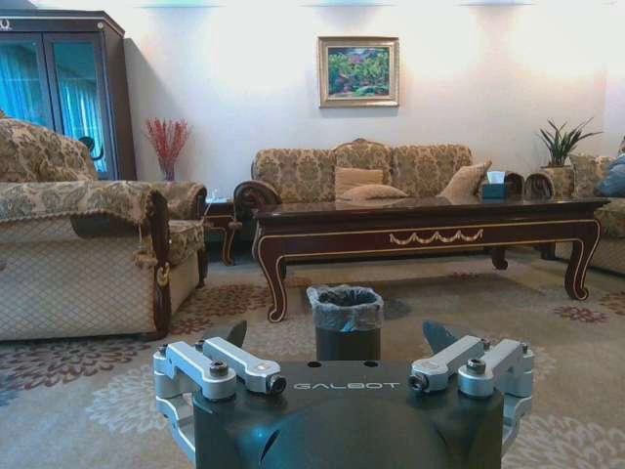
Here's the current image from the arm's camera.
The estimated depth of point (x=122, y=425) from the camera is 1.058 m.
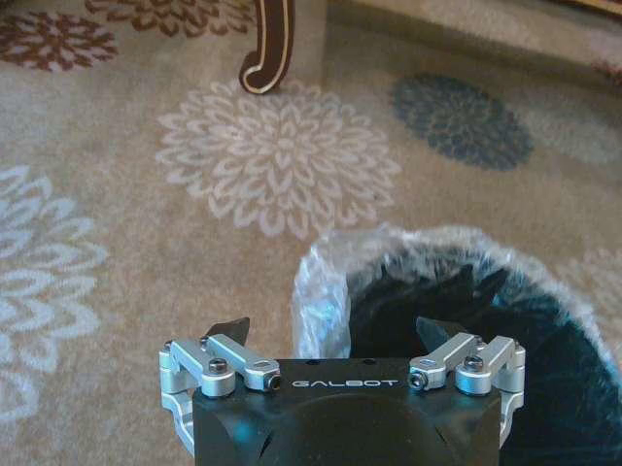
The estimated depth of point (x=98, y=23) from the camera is 0.830 m.
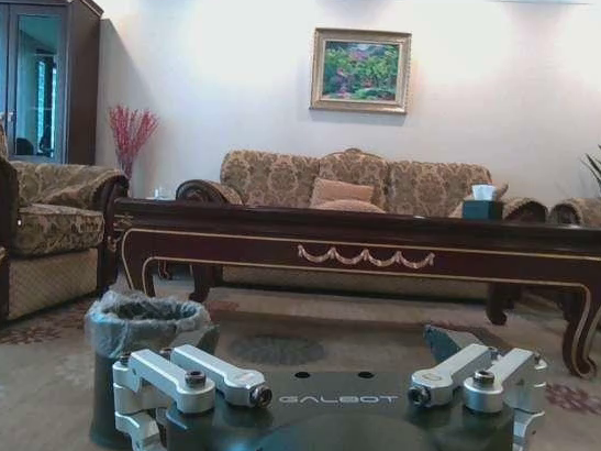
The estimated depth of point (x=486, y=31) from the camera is 3.527 m.
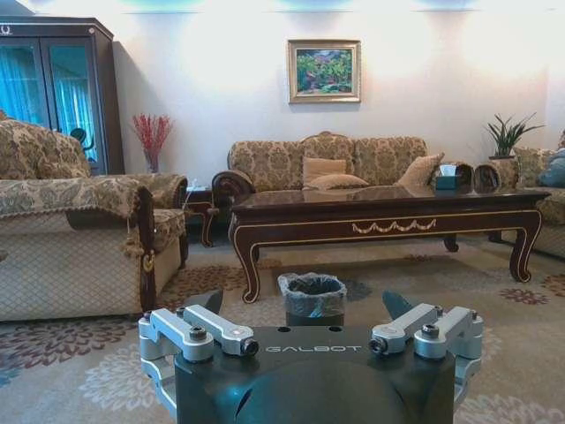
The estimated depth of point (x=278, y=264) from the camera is 2.519 m.
